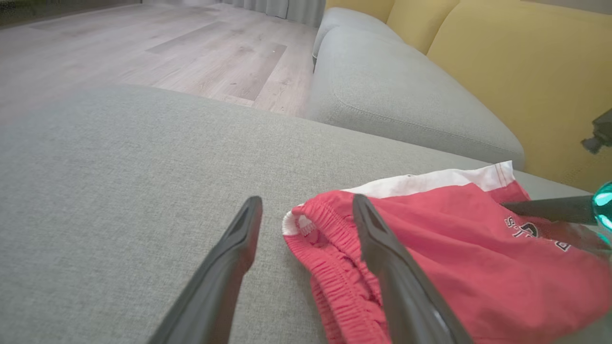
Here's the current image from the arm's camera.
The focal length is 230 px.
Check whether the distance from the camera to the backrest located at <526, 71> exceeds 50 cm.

yes

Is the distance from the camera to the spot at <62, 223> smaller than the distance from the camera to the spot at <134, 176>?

yes

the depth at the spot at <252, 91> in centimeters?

124.3

